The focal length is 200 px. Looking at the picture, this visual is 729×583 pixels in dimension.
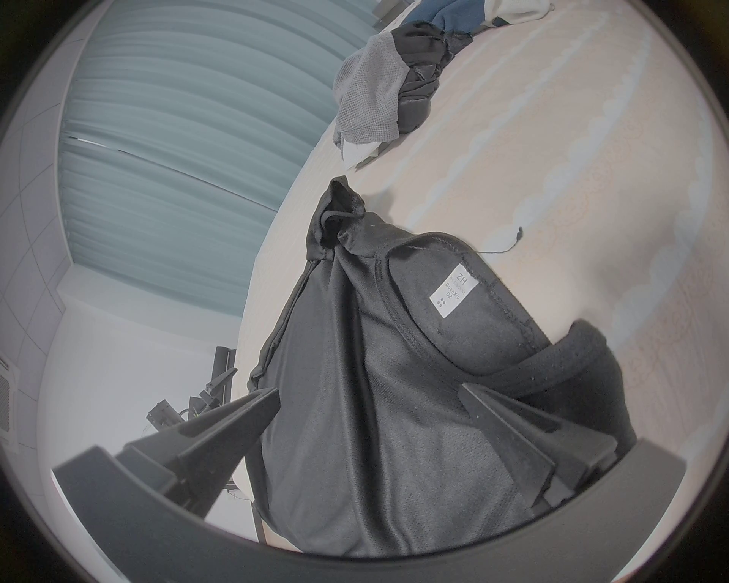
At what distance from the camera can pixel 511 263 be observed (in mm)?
93

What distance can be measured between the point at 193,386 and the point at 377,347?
272.5 centimetres

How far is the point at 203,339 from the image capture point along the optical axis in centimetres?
188.3

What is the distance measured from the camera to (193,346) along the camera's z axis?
1847 mm

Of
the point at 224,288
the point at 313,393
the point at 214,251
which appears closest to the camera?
the point at 313,393

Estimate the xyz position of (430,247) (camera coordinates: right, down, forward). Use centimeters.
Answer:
(4.8, -3.2, 13.7)

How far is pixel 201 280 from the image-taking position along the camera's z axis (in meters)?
1.761

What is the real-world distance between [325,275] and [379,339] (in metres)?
0.124

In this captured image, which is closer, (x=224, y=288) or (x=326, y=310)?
(x=326, y=310)

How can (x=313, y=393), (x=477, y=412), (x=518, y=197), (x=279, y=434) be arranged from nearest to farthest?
1. (x=477, y=412)
2. (x=518, y=197)
3. (x=313, y=393)
4. (x=279, y=434)

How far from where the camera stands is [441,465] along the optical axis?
8.3 cm

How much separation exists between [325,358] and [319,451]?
100 mm

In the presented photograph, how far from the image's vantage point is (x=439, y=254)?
13.1 cm

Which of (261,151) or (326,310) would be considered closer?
(326,310)

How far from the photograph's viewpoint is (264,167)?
1.190 metres

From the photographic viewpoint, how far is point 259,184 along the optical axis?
1.270 meters

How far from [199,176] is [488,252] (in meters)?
1.825

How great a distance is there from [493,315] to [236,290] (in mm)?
2440

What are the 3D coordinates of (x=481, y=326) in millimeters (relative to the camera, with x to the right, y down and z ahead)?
(65, 19, 98)

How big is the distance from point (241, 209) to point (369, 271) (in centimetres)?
168.7

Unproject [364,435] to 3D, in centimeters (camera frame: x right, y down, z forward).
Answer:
(0.1, 10.6, 12.5)

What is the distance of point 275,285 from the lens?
0.512m

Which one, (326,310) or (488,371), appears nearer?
(488,371)
